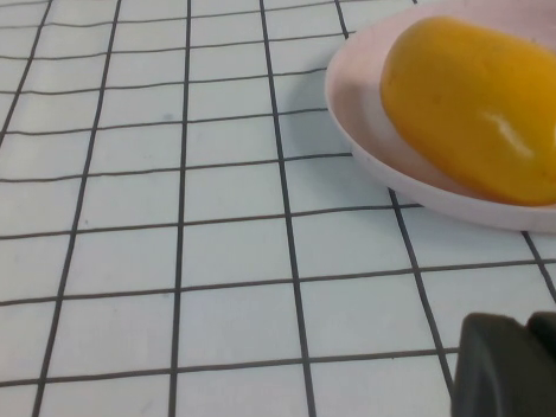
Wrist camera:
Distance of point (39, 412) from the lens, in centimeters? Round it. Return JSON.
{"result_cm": 25}

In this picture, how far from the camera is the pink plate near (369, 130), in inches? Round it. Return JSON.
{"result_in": 14}

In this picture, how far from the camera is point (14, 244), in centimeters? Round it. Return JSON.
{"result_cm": 32}

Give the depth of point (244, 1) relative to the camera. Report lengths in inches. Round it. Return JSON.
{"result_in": 19}

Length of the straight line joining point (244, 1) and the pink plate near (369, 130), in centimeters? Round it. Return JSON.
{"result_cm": 17}

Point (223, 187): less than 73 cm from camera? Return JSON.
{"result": true}

